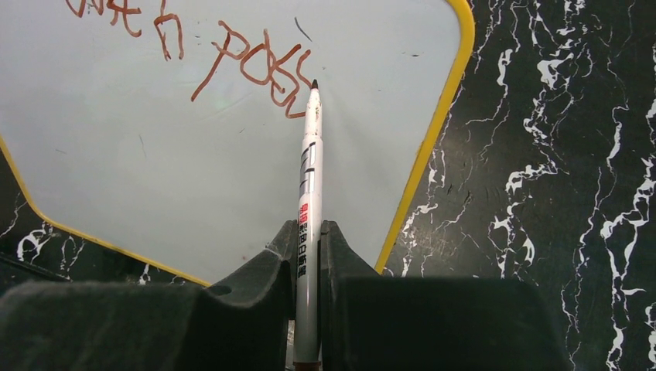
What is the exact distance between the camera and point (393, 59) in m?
0.16

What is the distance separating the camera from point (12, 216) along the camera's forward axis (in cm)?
37.0

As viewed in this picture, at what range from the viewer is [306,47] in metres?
0.17

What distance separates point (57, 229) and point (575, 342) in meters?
0.56

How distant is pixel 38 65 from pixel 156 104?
0.09 metres

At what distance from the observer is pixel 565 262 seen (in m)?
0.35

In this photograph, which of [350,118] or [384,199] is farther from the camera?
[384,199]

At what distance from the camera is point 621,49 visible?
404mm

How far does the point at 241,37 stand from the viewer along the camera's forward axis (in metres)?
0.18

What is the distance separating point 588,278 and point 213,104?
15.54 inches

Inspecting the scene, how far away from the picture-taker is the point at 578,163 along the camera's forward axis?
1.221ft

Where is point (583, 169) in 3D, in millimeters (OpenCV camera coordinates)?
(285, -22, 370)

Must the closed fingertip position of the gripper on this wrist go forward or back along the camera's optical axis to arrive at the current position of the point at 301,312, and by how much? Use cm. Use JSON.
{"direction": "back", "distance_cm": 4.2}

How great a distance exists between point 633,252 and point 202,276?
440 millimetres

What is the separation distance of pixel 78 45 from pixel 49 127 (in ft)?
0.30

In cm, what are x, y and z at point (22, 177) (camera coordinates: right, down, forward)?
(-29.0, -1.1, 31.3)

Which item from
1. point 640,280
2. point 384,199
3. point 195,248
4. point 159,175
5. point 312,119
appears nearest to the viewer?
point 312,119

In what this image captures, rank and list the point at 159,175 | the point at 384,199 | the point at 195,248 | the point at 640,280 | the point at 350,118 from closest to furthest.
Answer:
the point at 350,118 < the point at 384,199 < the point at 159,175 < the point at 195,248 < the point at 640,280

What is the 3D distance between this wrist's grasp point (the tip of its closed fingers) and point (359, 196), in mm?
67

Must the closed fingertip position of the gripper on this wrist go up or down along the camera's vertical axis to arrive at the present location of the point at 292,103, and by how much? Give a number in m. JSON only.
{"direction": "up", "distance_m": 0.065}

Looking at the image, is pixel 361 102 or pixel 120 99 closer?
pixel 361 102

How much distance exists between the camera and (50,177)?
29.9 cm

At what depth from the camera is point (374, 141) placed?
185 mm

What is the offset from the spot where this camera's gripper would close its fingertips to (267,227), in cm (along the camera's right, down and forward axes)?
(-3.8, 1.1, 10.0)

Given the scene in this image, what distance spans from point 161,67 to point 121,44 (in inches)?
1.11

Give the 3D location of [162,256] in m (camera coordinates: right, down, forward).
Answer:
(-0.156, 0.064, 0.314)

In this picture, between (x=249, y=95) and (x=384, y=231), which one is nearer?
(x=249, y=95)
